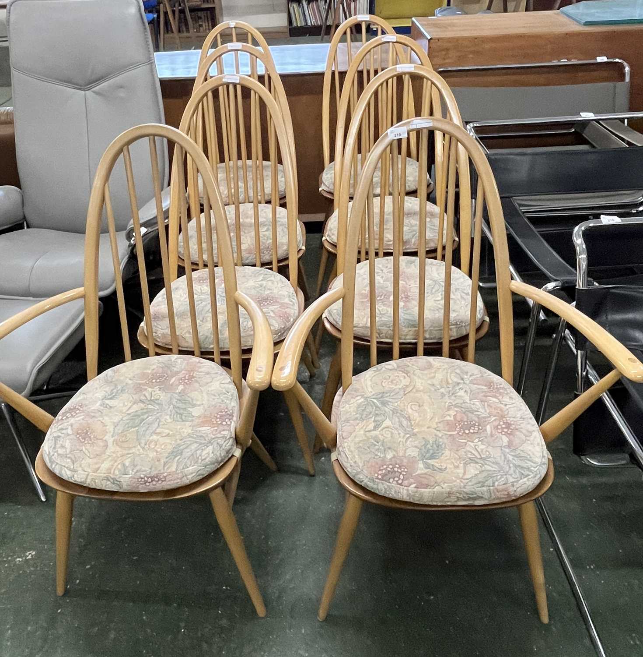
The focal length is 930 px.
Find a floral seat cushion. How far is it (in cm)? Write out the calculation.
Position in the image: (437, 433)
Opposite edges: (333, 413), (547, 454)
Apparent size = √((547 - 333)² + (454 - 413)²) = 218 px
True size ≈ 42.8 cm
Depth = focal length × true size / apparent size = 930 × 42.8 / 218 = 182.6 cm
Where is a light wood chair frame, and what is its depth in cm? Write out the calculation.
Position in the image: (194, 210)
Opposite edges: (220, 75), (309, 472)
Apparent size = √((309 - 220)² + (472 - 75)²) = 407 px
True size ≈ 99.8 cm
Depth = focal length × true size / apparent size = 930 × 99.8 / 407 = 228.0 cm
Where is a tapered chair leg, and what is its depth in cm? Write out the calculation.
Position in the image: (237, 547)
Opposite edges: (214, 489), (263, 616)
Apparent size = √((263 - 214)² + (616 - 489)²) = 136 px
True size ≈ 27.8 cm
Depth = focal length × true size / apparent size = 930 × 27.8 / 136 = 190.1 cm
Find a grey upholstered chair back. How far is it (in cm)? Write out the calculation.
Position in the image: (542, 98)
Opposite edges: (458, 102), (628, 94)
Apparent size = √((628 - 458)² + (102 - 94)²) = 170 px
True size ≈ 53.6 cm
Depth = focal length × true size / apparent size = 930 × 53.6 / 170 = 293.2 cm
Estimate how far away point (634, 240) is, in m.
2.30
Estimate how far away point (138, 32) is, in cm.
266.3
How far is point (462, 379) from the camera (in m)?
1.94
